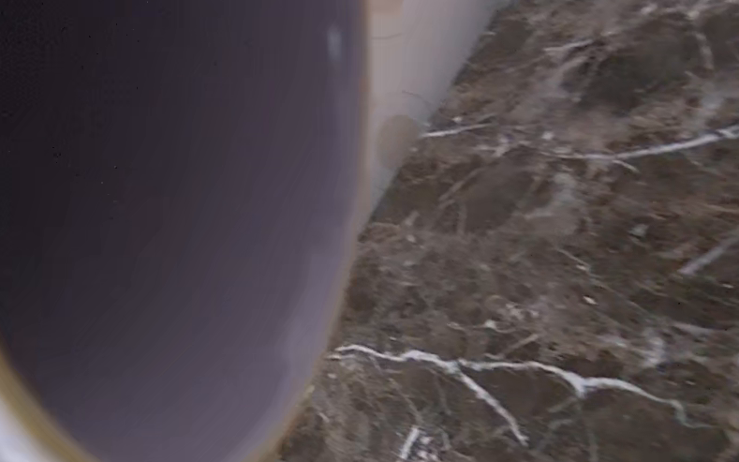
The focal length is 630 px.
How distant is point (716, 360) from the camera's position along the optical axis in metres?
0.40

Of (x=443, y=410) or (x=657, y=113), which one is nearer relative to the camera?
(x=443, y=410)

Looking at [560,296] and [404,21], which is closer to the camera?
[560,296]

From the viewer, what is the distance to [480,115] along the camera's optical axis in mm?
683

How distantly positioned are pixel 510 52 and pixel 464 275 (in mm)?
244

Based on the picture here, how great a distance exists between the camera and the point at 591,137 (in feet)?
1.84

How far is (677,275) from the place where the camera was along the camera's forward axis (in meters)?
0.45

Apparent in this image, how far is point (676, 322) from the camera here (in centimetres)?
42.7

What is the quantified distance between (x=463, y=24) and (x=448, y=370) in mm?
445

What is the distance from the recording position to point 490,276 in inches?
21.50

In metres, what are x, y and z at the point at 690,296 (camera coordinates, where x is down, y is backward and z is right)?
(0.040, -0.432, 0.170)

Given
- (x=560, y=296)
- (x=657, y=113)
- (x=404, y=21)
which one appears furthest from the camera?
(x=404, y=21)

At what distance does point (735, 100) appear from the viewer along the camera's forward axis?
0.50 meters

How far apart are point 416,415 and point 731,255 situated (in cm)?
21.0

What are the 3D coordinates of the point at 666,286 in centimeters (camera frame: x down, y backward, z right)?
(3.6, -44.6, 16.3)

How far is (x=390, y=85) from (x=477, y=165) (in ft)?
0.64

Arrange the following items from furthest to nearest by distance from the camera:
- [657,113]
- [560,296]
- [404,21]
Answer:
[404,21] → [657,113] → [560,296]

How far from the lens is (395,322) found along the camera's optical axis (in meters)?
0.59

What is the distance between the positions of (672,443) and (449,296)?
209mm

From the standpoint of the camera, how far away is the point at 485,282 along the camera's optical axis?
54.7 centimetres

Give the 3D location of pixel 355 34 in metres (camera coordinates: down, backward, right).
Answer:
(-0.028, -0.107, -0.004)

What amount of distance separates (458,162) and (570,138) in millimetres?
110

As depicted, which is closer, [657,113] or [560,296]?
[560,296]
